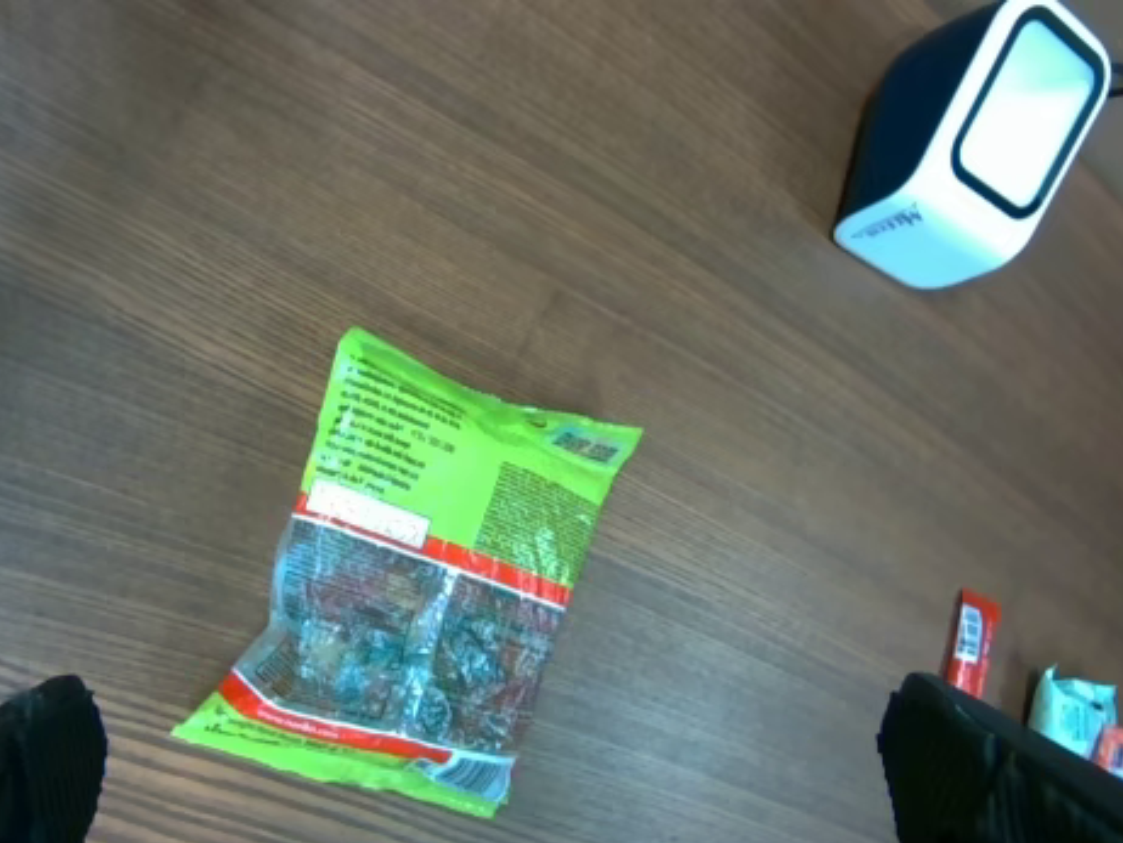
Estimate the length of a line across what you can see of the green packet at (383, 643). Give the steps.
True size ~ 16.0 cm
Edges: (333, 781), (477, 392)
Size in the image = sqrt((477 - 333)**2 + (781 - 392)**2) = 415 px
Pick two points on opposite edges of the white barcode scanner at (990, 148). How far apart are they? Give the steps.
True size ~ 10.3 cm
Edges: (878, 86), (1057, 185)
Size in the image = sqrt((1057 - 878)**2 + (185 - 86)**2) = 205 px
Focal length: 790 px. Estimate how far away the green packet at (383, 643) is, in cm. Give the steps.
Depth = focal length * true size / size in the image = 790 * 16.0 / 415 = 30.5 cm
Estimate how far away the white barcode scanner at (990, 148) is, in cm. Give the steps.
Depth = focal length * true size / size in the image = 790 * 10.3 / 205 = 39.7 cm
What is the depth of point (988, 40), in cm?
36.3
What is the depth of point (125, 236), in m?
0.283
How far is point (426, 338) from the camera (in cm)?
33.1
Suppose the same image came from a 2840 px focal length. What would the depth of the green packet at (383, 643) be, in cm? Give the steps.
Depth = focal length * true size / size in the image = 2840 * 16.0 / 415 = 109.5 cm
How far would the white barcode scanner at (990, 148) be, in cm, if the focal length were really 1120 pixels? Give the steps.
Depth = focal length * true size / size in the image = 1120 * 10.3 / 205 = 56.3 cm
